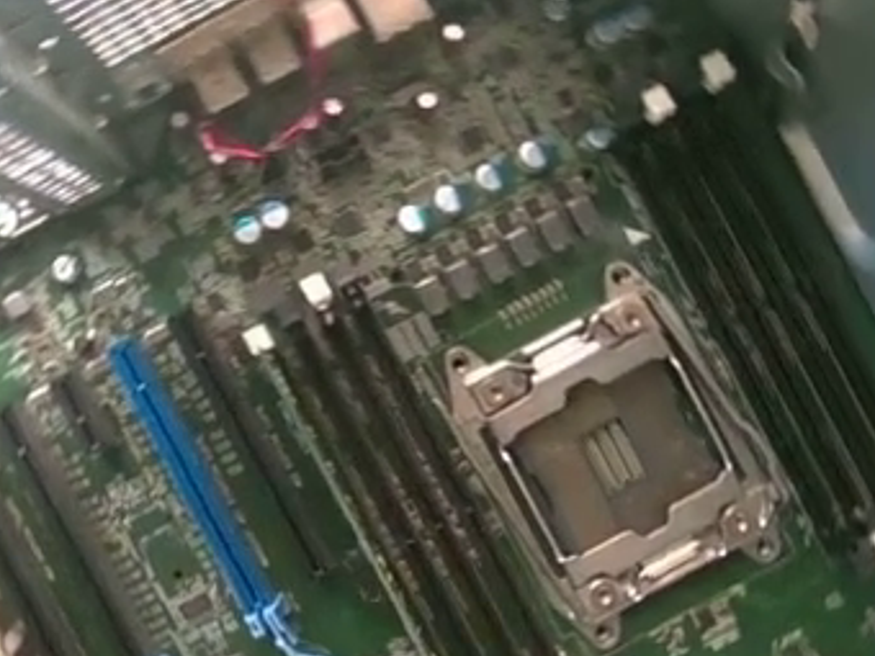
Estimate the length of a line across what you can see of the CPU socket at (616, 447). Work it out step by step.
Actual size ~ 8.5 cm
Opposite edges: (554, 332), (685, 574)
Apparent size = sqrt((685 - 554)**2 + (574 - 332)**2) = 275 px
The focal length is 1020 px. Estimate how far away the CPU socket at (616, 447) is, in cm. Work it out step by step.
Depth = focal length * actual size / apparent size = 1020 * 8.5 / 275 = 31.5 cm
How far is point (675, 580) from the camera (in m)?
0.311
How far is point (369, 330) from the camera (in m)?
0.312
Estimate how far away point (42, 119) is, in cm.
23.2
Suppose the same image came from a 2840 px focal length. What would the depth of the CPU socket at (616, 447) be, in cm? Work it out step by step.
Depth = focal length * actual size / apparent size = 2840 * 8.5 / 275 = 87.8 cm
